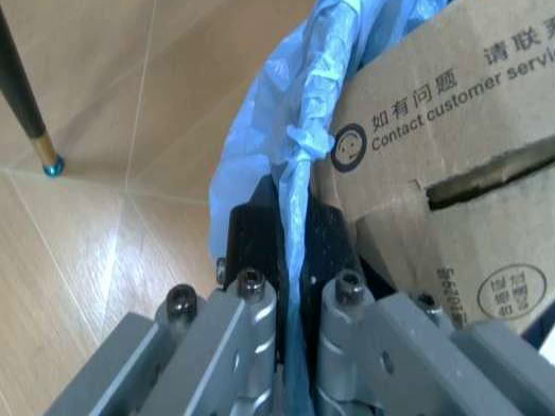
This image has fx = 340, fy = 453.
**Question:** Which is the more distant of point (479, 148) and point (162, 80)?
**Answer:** point (162, 80)

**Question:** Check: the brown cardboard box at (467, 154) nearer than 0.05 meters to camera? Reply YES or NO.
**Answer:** NO

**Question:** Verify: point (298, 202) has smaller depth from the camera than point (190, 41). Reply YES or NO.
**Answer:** YES

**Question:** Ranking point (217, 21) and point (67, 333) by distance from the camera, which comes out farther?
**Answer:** point (217, 21)

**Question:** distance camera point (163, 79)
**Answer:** 0.640 meters

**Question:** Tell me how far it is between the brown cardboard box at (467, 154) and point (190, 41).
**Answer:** 0.642 meters

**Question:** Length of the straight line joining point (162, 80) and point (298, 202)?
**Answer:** 0.601 meters

